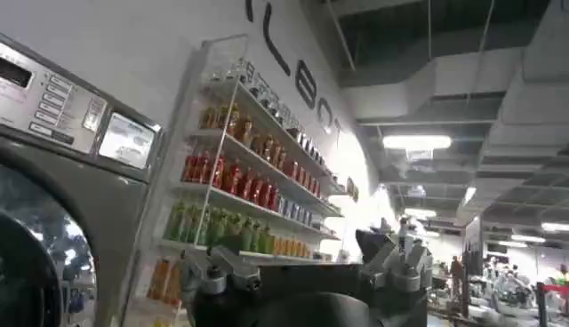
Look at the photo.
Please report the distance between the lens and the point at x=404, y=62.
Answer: 4414 mm.
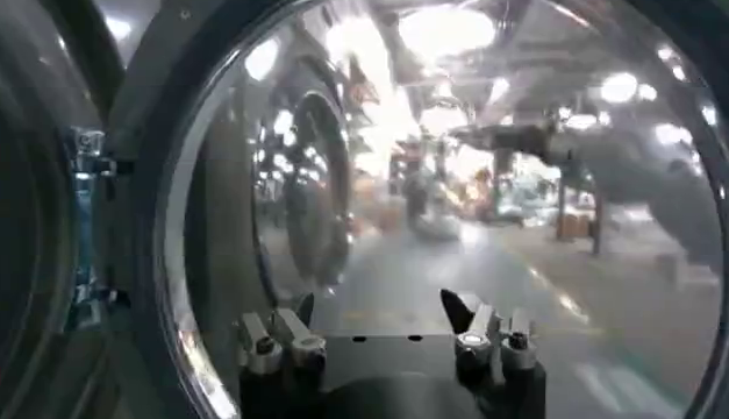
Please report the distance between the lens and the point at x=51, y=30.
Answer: 298 mm.
